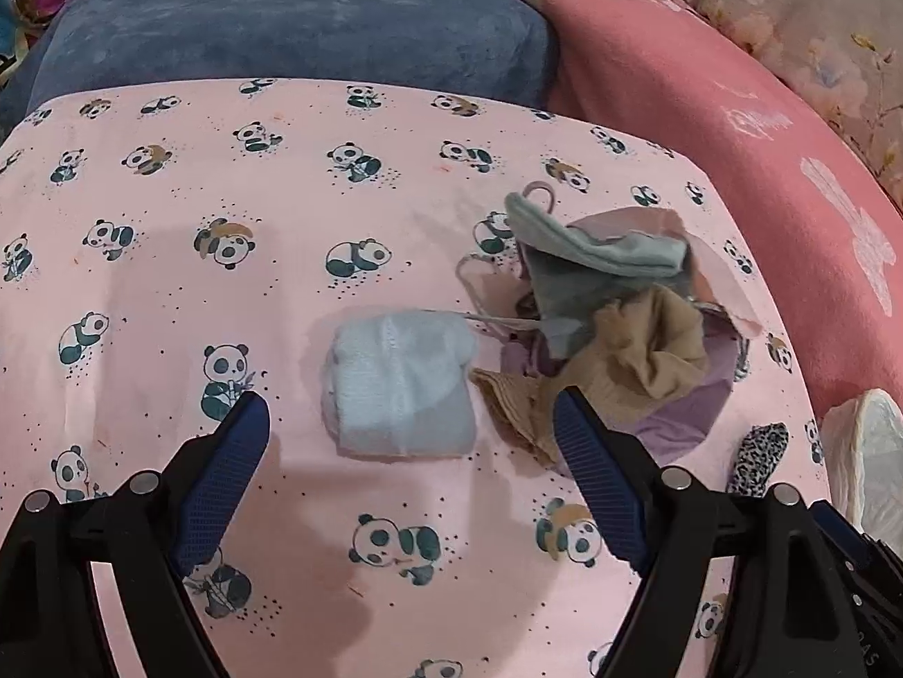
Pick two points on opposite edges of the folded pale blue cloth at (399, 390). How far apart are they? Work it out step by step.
Actual size ≈ 5.4 cm
Endpoints: (396, 458), (403, 309)
Apparent size = √((403 - 396)² + (458 - 309)²) = 149 px
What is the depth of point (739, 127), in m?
0.354
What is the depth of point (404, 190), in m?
0.245
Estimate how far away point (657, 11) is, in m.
0.561
